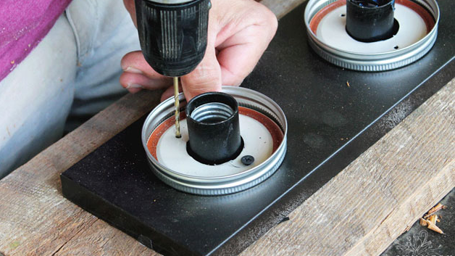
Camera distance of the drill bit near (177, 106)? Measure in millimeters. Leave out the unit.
592
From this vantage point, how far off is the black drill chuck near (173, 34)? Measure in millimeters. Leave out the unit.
515
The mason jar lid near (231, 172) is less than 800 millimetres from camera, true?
Yes.
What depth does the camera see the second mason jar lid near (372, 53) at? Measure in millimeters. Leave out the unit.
631
